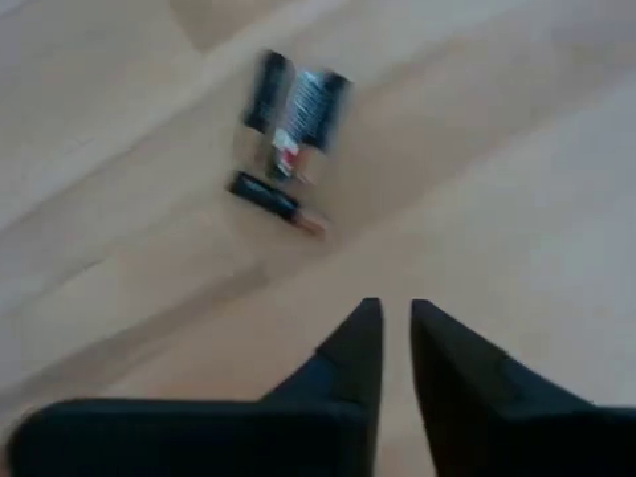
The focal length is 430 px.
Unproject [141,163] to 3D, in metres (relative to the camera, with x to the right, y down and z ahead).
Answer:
(-0.071, -0.030, 0.176)

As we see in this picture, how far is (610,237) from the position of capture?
189 mm

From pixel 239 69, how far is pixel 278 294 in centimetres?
9.3

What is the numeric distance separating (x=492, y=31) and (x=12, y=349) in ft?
0.79

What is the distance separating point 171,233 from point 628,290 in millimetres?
210

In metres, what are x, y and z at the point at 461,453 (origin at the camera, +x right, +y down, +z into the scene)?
(0.022, 0.033, 0.064)

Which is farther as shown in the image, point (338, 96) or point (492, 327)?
point (492, 327)

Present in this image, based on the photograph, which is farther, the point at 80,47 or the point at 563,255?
the point at 563,255

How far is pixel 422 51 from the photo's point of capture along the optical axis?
172mm

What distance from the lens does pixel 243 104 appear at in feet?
0.57

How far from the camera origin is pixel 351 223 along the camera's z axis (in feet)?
0.60

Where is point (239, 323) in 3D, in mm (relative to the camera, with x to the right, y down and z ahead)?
(-34, 37, 190)

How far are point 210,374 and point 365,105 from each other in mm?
135

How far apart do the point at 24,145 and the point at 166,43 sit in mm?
68

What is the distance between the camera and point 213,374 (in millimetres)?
194

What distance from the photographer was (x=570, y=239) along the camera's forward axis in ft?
0.62

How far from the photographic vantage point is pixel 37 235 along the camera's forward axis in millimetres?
180

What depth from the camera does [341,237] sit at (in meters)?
0.18

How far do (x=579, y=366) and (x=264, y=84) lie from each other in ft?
0.64

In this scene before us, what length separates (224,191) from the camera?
179mm

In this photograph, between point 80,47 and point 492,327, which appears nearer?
point 80,47
